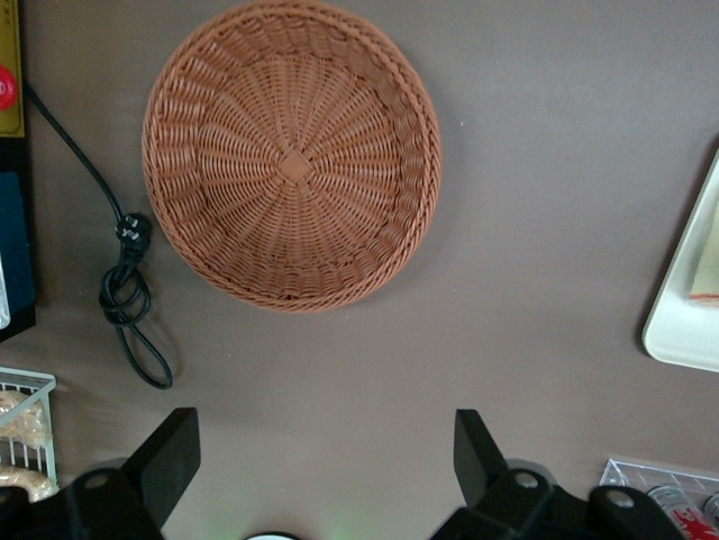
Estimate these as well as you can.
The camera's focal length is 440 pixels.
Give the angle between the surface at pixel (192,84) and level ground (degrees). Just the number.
58
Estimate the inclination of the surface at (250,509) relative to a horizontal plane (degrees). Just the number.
0
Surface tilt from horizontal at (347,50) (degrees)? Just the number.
61
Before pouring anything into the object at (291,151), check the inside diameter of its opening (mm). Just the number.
274
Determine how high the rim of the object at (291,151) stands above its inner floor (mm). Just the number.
45
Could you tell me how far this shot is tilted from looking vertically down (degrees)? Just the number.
18
